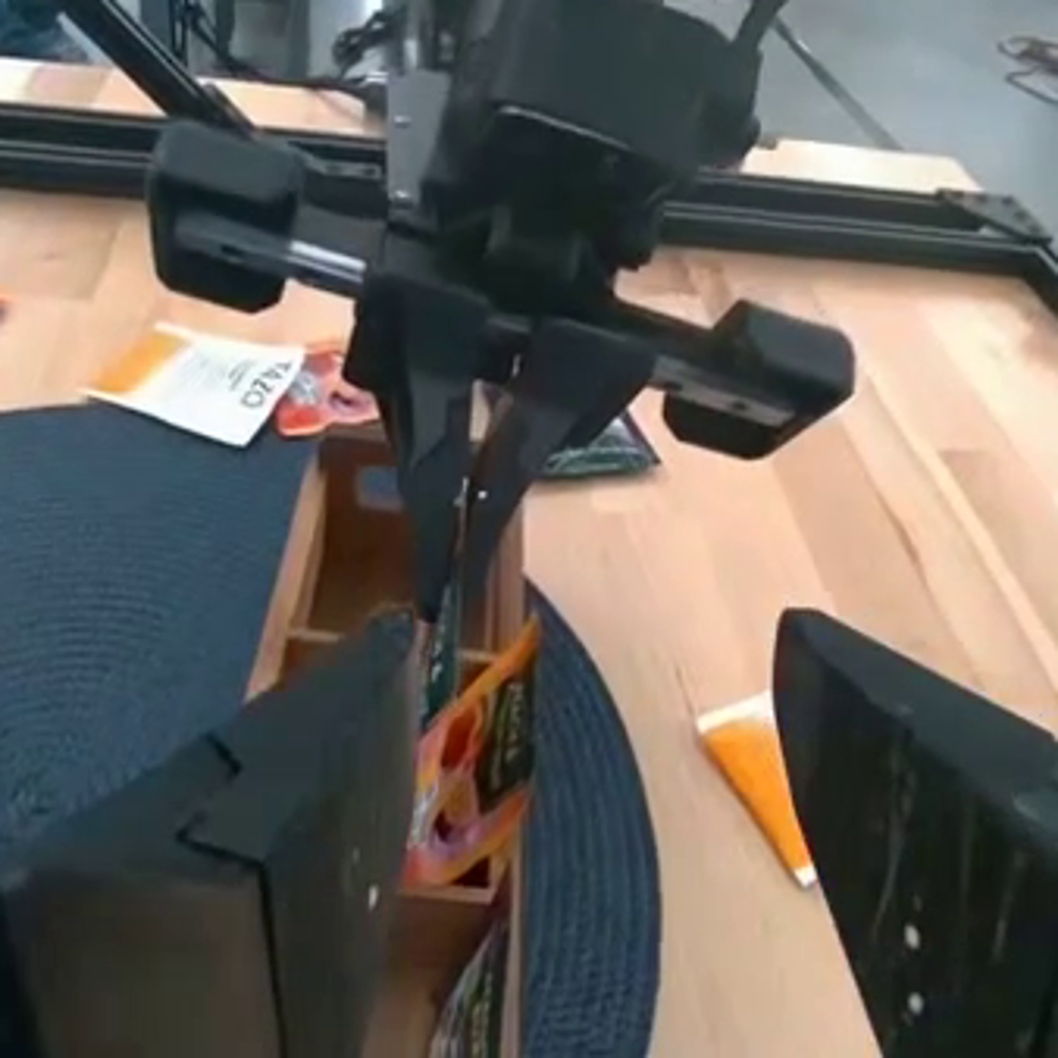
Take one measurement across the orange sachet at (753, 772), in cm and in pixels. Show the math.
True size ≈ 5.8 cm
Edges: (731, 704), (784, 861)
Apparent size = √((784 − 731)² + (861 − 704)²) = 166 px
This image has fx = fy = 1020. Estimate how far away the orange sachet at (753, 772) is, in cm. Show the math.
Depth = focal length × true size / apparent size = 1020 × 5.8 / 166 = 35.6 cm
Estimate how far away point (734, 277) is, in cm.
61.5
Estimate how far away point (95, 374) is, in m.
0.459
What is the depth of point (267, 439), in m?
0.440
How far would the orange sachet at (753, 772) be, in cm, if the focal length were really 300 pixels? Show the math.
Depth = focal length × true size / apparent size = 300 × 5.8 / 166 = 10.5 cm
